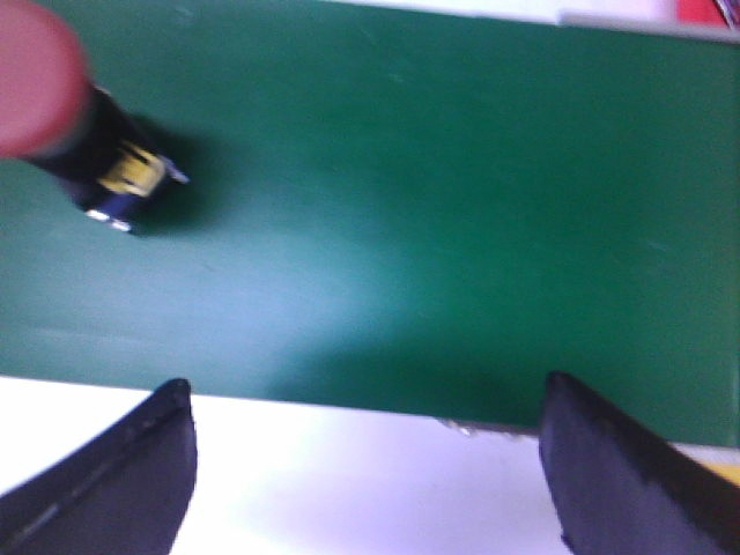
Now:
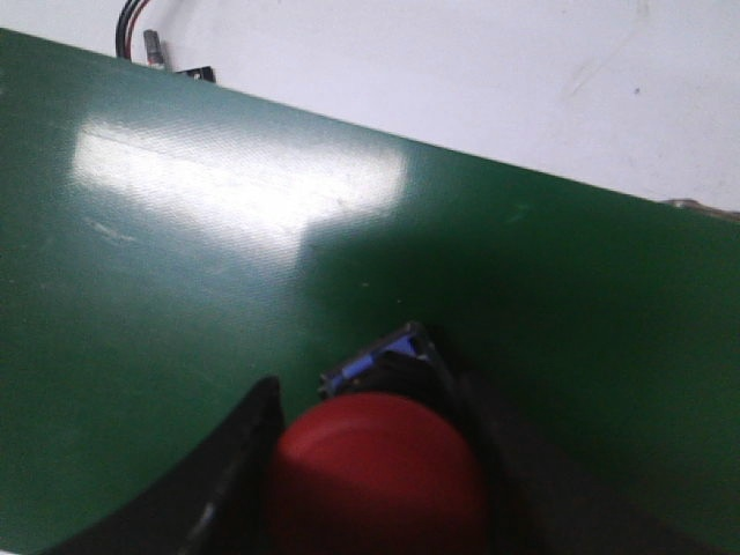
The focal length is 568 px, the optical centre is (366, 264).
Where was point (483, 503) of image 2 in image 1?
on the gripper
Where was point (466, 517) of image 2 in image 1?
on the gripper
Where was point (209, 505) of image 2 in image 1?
on the gripper
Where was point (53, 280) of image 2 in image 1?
out of view
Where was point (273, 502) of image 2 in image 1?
on the gripper
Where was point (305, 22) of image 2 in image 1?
out of view
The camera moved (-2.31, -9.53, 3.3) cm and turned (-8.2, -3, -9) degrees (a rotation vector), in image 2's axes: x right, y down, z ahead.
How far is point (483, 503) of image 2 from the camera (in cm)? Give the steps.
Match in image 1: it moves with the camera, so can't triangulate
Estimated depth ≈ 8.6 cm
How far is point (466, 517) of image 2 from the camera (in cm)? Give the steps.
Match in image 1: it moves with the camera, so can't triangulate
Estimated depth ≈ 8.3 cm
